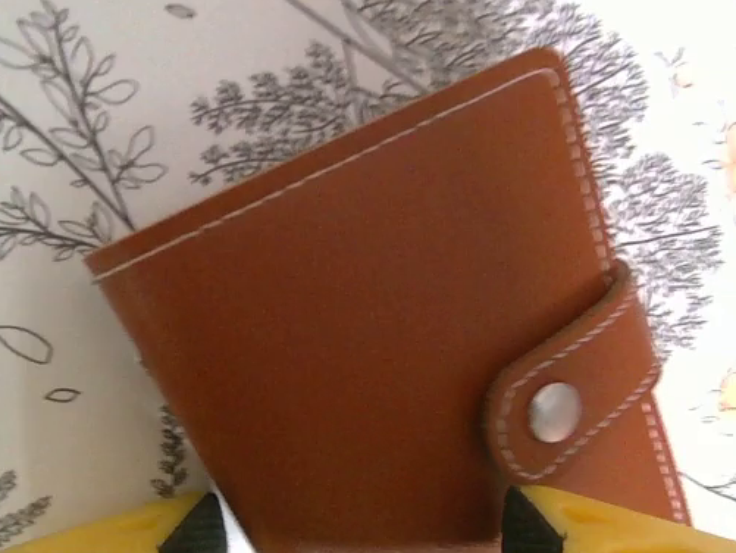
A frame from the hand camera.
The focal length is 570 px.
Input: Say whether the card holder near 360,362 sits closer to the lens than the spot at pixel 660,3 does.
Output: yes
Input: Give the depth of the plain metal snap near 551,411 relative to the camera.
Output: Its depth is about 0.090 m.
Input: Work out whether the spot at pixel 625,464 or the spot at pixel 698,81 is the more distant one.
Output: The more distant is the spot at pixel 698,81.
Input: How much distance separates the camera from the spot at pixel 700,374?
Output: Roughly 0.137 m from the viewpoint.
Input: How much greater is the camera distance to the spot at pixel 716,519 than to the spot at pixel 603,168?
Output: Approximately 0.023 m.
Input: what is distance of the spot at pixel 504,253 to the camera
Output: It's about 0.089 m away.
